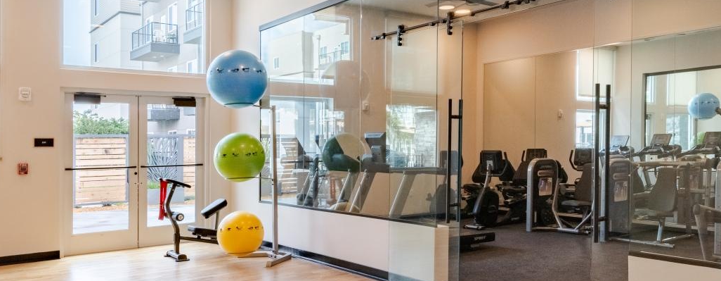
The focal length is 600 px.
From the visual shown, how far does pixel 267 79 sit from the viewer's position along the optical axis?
594 cm

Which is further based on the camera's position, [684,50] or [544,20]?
[544,20]

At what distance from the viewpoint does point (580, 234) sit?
7.68 m

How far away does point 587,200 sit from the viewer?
7.99 metres

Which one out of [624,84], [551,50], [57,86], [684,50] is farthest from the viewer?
[551,50]

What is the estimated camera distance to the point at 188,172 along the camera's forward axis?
747cm

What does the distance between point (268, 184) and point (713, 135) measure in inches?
191

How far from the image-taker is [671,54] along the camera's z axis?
131 inches

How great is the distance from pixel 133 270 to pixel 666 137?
15.8 ft

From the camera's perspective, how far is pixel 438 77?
496 centimetres

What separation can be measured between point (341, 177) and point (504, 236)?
2.82 metres

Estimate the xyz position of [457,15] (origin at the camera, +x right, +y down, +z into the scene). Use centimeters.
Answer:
(82, -104, 498)

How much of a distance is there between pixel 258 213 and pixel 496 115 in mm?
4565

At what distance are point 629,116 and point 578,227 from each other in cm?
440

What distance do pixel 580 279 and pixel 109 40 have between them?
5.64 meters

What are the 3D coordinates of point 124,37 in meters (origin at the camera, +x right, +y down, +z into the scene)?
(-2.75, -1.20, 7.07)

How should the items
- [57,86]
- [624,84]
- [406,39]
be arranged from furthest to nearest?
[57,86] → [406,39] → [624,84]

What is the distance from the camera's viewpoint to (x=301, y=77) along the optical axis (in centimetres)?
626

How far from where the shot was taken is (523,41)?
929 centimetres

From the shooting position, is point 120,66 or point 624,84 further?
point 120,66

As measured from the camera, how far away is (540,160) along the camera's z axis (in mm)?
8048

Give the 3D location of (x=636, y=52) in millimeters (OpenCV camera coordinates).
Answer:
(1612, -512, 3456)

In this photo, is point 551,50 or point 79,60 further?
point 551,50
